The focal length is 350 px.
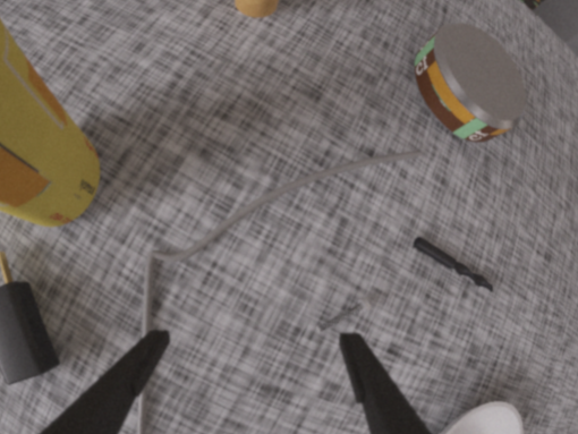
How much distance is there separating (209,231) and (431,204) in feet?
0.434

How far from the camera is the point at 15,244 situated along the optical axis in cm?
14.5

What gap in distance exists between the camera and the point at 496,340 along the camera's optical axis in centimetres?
19.9

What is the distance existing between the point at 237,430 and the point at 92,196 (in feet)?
0.457

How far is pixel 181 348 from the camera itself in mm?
158

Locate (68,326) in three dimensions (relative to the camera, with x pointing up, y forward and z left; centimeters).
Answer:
(-5.7, 14.6, 11.1)

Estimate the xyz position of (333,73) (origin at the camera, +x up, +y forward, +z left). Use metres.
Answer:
(0.090, 0.203, -0.028)

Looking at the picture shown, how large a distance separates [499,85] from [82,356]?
29.6 cm

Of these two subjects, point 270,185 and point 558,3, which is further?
point 558,3

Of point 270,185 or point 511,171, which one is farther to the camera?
point 511,171

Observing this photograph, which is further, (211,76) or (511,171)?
(511,171)

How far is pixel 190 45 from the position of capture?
0.609ft

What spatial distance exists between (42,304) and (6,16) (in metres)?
0.202

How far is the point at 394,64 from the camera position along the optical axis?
0.217 meters

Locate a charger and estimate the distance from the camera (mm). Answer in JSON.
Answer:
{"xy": [15, 326], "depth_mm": 120}

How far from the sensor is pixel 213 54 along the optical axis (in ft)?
0.616

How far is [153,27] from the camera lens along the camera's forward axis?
0.182 m

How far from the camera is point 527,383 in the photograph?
20.0 cm

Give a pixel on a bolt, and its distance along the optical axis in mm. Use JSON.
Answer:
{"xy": [346, 314], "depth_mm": 173}
